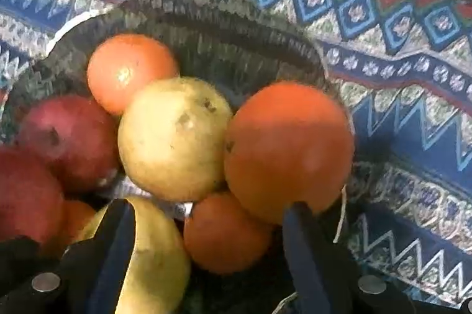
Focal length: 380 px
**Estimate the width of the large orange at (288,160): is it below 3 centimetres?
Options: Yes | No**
No

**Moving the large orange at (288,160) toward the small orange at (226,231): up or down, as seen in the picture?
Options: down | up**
down

